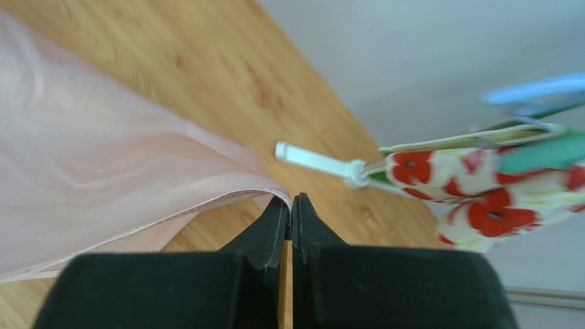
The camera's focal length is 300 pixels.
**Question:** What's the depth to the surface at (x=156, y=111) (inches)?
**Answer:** 17.6 in

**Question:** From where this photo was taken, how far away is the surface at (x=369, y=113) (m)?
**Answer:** 0.637 m

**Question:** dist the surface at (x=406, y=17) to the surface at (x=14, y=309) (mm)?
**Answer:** 655 mm

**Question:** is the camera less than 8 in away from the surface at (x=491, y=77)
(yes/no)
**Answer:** No

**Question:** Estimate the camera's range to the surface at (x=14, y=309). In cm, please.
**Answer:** 32.3 cm

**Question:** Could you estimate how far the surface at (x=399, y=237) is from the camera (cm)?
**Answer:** 63.5 cm

